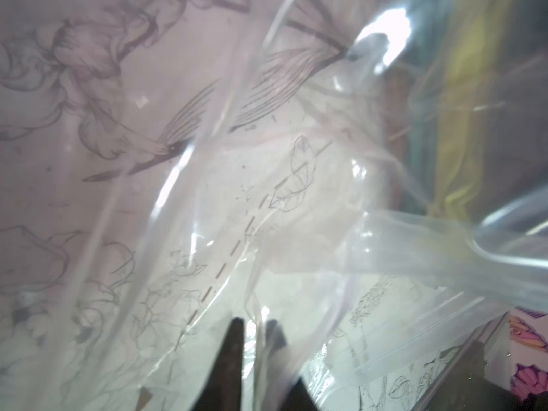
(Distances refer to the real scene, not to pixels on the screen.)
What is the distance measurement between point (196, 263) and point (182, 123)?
0.279 feet

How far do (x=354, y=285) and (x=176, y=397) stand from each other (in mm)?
185

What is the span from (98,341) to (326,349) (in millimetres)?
194

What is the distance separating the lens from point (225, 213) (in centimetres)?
15.9

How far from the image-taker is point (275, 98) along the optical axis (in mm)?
178

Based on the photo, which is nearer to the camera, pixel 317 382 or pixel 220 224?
pixel 220 224

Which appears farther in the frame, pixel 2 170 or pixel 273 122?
pixel 273 122

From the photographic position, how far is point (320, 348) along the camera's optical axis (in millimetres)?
227

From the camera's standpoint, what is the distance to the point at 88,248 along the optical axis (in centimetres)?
11.4

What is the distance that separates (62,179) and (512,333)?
0.90 m

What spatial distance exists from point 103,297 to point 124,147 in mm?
78

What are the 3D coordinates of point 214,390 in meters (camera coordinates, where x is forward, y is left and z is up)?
(0.060, 0.016, -0.045)

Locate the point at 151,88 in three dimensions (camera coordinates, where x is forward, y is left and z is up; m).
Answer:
(0.127, 0.071, 0.064)

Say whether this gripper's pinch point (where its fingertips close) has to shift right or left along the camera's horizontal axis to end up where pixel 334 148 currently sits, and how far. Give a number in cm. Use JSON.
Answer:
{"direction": "right", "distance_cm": 6.3}

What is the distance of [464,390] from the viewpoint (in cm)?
41.6

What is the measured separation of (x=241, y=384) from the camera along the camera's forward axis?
2.80 inches

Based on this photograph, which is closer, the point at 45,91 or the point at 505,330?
the point at 45,91

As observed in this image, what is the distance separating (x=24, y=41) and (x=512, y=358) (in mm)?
979

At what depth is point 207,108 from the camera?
147 millimetres

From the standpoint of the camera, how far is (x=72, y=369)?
0.372ft

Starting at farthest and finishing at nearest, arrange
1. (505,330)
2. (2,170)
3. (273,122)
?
1. (505,330)
2. (273,122)
3. (2,170)

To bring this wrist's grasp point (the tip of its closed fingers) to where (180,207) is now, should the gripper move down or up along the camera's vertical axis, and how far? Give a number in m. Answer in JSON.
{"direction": "up", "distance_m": 0.048}

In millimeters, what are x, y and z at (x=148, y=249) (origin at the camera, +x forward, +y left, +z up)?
(132, 75, -25)

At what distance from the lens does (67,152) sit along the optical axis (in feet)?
0.35

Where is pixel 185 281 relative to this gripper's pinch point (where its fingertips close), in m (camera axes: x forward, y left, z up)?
(0.050, 0.050, 0.003)

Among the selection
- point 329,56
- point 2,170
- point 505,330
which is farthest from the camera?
point 505,330

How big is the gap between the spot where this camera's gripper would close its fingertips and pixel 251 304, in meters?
0.09
